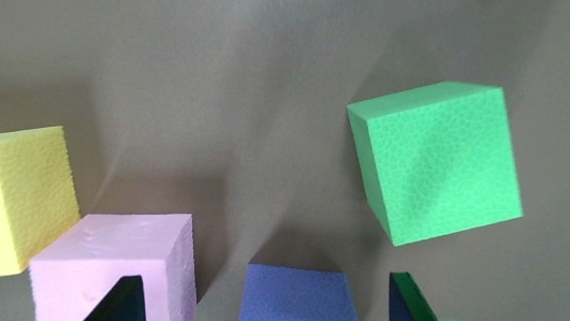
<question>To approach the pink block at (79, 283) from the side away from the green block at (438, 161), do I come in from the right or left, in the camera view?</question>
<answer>left</answer>
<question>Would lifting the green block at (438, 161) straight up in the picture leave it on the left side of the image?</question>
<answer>no</answer>
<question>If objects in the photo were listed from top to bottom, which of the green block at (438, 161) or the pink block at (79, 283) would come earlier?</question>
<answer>the green block</answer>
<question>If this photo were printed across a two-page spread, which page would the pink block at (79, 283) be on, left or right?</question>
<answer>left</answer>
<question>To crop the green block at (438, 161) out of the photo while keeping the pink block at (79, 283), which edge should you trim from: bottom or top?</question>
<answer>top</answer>
